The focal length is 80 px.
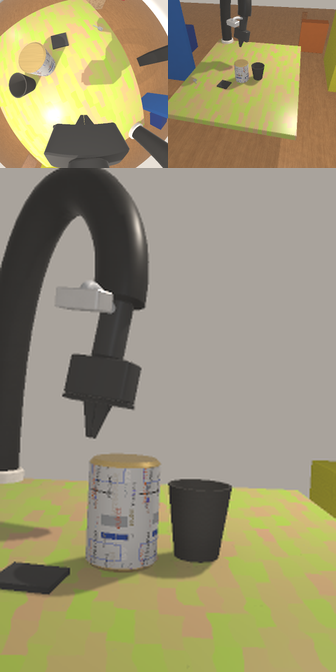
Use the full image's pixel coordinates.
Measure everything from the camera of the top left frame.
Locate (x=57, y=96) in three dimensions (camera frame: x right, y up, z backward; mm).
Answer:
(-88, -44, -257)

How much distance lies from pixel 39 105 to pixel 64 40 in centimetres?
24.8

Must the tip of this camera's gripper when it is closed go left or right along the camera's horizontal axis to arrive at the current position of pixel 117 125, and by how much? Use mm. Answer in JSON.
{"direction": "right", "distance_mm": 146}

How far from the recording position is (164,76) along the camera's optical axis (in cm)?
148.3

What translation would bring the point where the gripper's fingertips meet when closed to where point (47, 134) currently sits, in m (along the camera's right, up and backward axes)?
(-0.140, -0.138, -0.095)

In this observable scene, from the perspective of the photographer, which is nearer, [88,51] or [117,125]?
[88,51]

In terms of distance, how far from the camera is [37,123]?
9.68 inches

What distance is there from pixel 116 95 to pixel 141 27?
90.76 inches

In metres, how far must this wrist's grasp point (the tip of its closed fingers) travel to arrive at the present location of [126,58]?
0.28

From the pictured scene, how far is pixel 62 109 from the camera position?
0.26 meters

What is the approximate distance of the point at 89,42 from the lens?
269 mm

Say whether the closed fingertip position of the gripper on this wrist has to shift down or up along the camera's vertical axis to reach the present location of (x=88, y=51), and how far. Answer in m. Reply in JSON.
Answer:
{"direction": "up", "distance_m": 0.180}

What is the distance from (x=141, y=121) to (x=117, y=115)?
0.599 ft

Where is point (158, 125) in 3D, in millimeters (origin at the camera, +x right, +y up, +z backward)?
(1766, -961, -1128)

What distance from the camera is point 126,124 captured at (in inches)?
11.81

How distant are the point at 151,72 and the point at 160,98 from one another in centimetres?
71.0

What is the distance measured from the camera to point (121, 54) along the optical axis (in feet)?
0.95

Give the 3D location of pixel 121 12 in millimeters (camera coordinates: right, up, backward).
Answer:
(956, 1714, -1262)

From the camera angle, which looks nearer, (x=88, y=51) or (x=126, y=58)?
(x=88, y=51)

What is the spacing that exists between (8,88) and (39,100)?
0.530 ft

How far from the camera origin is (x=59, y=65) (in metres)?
0.26

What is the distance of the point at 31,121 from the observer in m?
0.24

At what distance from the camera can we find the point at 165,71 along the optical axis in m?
1.50

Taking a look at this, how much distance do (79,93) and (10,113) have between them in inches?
12.60
